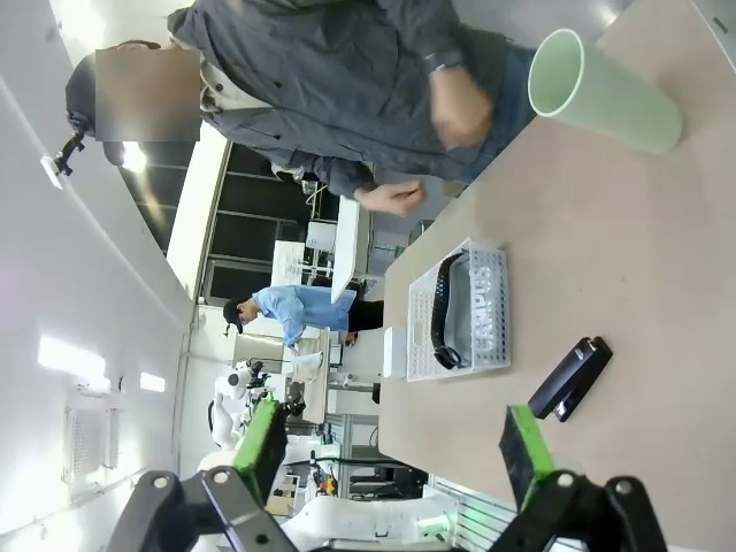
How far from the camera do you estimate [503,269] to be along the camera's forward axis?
2.152 feet

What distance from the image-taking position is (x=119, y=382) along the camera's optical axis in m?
3.279

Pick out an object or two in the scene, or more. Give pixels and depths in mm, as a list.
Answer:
- stapler [569,377]: 420 mm

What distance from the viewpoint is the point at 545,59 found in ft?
1.117

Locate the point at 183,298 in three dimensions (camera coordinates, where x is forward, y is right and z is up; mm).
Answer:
(5515, -2638, -189)

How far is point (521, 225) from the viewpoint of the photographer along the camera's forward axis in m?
0.627

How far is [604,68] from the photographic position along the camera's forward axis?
0.276 meters

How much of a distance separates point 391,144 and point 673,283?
23.23 inches

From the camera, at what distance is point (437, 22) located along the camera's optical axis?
0.557 meters

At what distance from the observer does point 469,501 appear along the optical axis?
35.25 inches

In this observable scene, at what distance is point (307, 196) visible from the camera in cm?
716.0

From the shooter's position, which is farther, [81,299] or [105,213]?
[105,213]

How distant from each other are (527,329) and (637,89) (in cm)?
37.9

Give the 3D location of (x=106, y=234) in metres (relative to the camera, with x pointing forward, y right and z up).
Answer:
(2.950, -2.172, 0.422)

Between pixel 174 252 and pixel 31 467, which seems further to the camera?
pixel 174 252

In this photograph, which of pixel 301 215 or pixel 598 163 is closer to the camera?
pixel 598 163

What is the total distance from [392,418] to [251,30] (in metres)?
1.010

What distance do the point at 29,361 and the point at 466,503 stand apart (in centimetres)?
246.5
